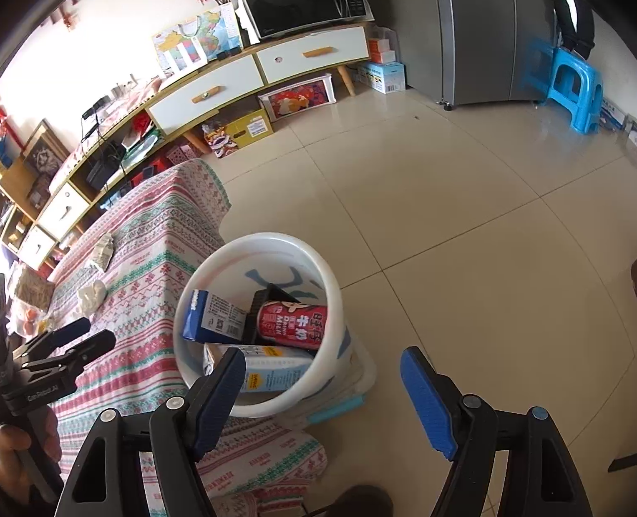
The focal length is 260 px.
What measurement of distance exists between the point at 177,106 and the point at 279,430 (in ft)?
3.730

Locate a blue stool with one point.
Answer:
(574, 91)

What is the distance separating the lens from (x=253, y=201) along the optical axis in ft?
2.578

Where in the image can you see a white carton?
(276, 372)

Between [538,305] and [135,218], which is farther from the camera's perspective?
[538,305]

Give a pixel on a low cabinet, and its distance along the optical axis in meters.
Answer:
(238, 86), 0.848 meters

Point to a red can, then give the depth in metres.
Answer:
(293, 322), 0.271 metres

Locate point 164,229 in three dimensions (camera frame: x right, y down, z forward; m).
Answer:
(-0.226, -0.047, 0.328)

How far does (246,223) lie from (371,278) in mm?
408

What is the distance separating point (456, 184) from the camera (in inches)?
25.50

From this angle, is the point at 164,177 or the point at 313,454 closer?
the point at 313,454

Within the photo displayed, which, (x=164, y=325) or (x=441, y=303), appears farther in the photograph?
(x=441, y=303)

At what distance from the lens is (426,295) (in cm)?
50.4

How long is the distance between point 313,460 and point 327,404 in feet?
0.319

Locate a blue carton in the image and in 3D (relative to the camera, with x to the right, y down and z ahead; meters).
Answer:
(215,315), at (-0.115, 0.062, 0.266)

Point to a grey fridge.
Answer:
[480,45]

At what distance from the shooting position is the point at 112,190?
94.0 centimetres

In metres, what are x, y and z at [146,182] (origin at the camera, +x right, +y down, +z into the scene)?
(-0.353, -0.167, 0.429)

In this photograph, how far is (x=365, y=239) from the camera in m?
0.613

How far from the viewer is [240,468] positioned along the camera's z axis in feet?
0.638

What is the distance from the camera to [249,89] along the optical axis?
87.6cm

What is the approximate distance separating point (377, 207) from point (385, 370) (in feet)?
1.340

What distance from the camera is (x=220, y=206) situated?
23.29 inches
